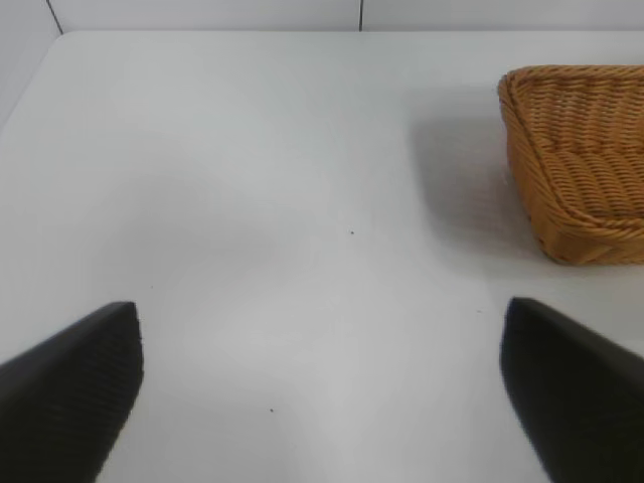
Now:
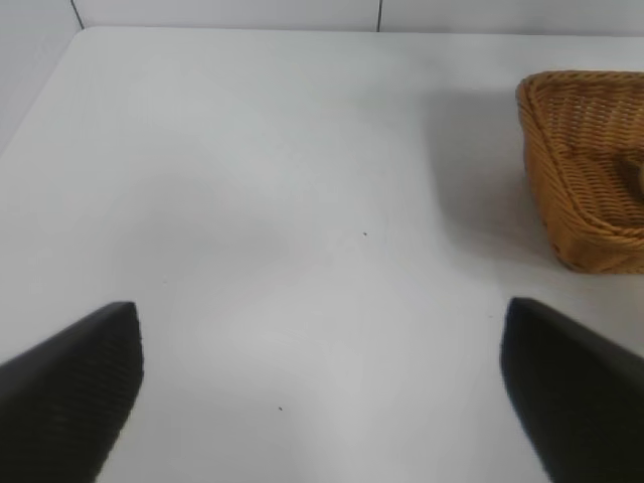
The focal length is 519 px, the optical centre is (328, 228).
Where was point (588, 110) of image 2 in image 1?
[569, 104]
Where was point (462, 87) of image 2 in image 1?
[445, 84]
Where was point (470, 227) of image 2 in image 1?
[456, 224]
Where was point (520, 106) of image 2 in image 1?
[502, 101]
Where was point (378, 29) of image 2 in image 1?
[361, 28]
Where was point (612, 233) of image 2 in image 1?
[595, 226]
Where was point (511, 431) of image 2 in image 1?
[502, 424]
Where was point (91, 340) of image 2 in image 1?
on the gripper
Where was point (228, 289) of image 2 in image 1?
[217, 292]
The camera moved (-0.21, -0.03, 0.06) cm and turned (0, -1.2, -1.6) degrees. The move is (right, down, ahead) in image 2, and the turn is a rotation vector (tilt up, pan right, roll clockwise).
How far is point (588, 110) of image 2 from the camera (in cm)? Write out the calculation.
Same point in image 1: (569, 104)
Lens distortion: small
Corrected for the turn = (569, 104) rotated by (0, 1.2, 1.6) degrees = (586, 110)
Disparity in x = 586 - 588 = -2 px, too small to triangulate
Depth by eye ~ 50.7 cm
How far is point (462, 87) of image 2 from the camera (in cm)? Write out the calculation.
Same point in image 1: (445, 84)
Lens distortion: small
Corrected for the turn = (445, 84) rotated by (0, 1.2, 1.6) degrees = (460, 87)
Disparity in x = 460 - 462 = -2 px, too small to triangulate
Depth by eye ~ 61.2 cm
